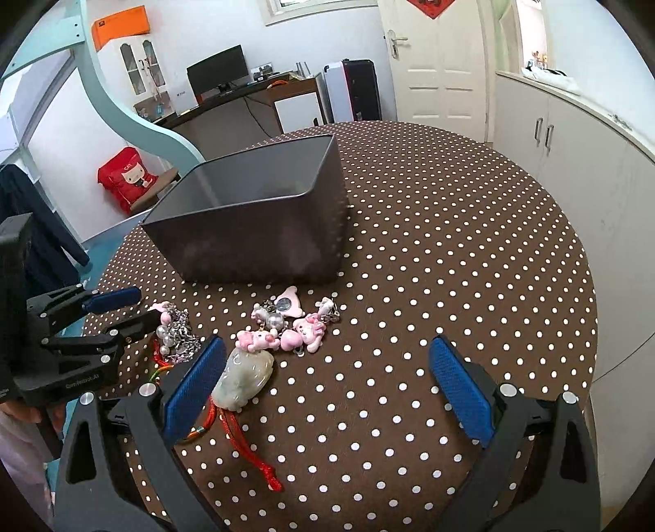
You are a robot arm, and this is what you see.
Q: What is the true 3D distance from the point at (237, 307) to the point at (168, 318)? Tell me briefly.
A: The distance from the point at (237, 307) to the point at (168, 318) is 6.0 cm.
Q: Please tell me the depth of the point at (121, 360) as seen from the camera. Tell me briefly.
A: The camera sees the point at (121, 360) at a depth of 15.4 cm.
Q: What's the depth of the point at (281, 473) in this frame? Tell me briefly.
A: The point at (281, 473) is at a depth of 9.2 cm.
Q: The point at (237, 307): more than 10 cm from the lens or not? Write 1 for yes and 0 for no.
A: 1
